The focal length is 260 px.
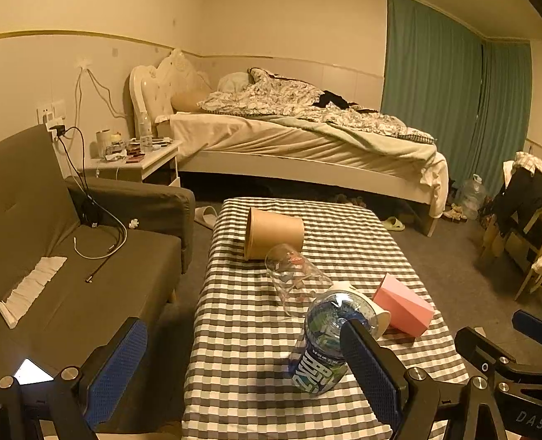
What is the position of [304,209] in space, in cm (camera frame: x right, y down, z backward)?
(8.3, -2.6, -61.9)

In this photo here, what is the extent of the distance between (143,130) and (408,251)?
183.2 cm

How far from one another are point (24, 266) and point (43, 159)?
0.39 m

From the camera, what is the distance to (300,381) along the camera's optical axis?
235mm

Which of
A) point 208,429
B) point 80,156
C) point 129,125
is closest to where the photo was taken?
point 208,429

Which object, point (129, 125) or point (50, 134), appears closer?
point (50, 134)

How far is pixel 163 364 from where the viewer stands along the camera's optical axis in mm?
703

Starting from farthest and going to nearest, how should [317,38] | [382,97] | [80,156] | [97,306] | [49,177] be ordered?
1. [382,97]
2. [317,38]
3. [80,156]
4. [49,177]
5. [97,306]

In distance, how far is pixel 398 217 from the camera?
1.77 metres

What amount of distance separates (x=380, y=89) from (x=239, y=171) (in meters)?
2.21

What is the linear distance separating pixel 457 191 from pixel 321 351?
353.4 centimetres

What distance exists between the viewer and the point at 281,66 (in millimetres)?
2505

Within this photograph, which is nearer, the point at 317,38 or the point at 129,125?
the point at 129,125

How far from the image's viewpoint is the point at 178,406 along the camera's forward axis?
0.59m

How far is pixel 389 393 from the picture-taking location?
62 mm

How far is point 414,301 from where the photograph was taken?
1.002 ft

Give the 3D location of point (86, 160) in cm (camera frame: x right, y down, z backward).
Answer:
(-91.0, -33.5, -101.8)

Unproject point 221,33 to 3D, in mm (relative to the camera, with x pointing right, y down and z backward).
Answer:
(-476, -2155, -2304)

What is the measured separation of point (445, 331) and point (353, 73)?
9.631ft

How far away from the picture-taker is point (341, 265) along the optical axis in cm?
44.7

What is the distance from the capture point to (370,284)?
0.41 meters

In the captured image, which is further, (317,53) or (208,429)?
(317,53)

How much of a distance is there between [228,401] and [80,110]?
132.8 cm
